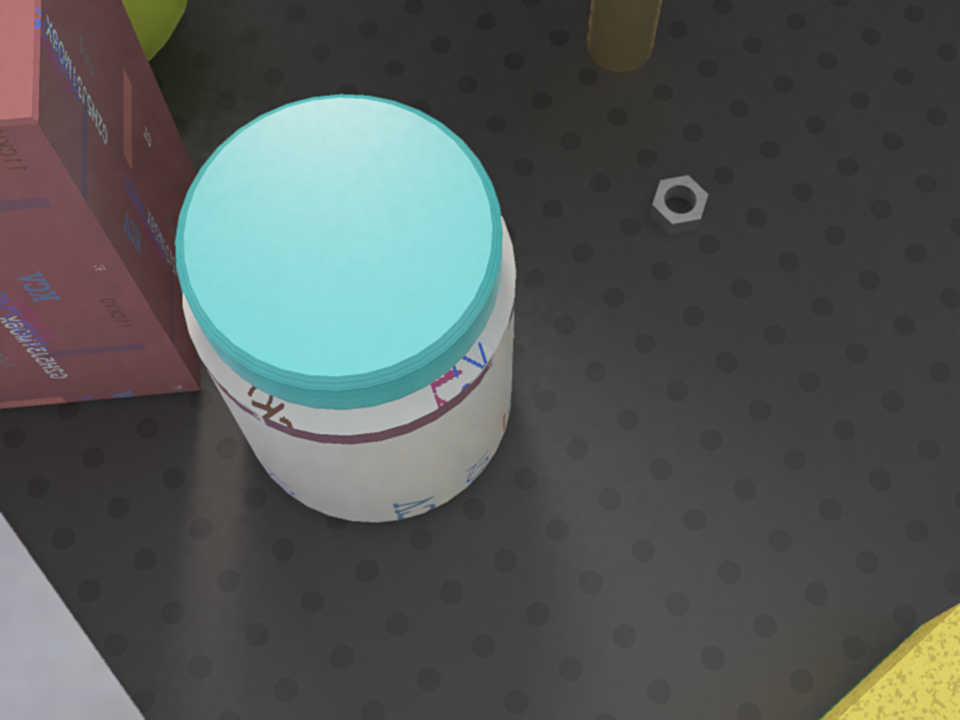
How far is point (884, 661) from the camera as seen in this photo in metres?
0.303

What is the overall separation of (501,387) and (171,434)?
9.3 cm

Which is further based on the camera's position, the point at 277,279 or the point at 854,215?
the point at 854,215

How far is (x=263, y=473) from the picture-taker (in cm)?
33.1

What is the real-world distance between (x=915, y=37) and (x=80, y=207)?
24.1cm

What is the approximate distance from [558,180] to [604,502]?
0.291 feet

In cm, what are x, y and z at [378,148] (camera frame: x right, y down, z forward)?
(-1.9, -4.0, 25.6)

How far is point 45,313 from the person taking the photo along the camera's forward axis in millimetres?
284

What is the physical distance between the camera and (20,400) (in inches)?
13.02

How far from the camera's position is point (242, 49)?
37.4 cm

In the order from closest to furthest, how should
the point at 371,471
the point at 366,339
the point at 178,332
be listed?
the point at 366,339 < the point at 371,471 < the point at 178,332

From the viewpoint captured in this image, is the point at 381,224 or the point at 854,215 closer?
the point at 381,224

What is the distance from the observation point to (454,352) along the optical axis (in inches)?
9.76

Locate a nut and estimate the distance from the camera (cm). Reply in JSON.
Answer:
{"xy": [682, 191], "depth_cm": 35.4}

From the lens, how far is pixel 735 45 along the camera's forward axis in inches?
14.70

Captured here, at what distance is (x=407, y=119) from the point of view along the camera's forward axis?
0.846ft

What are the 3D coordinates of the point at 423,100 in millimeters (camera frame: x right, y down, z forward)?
(-15, -71, 368)

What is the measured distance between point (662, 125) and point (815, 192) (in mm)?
45
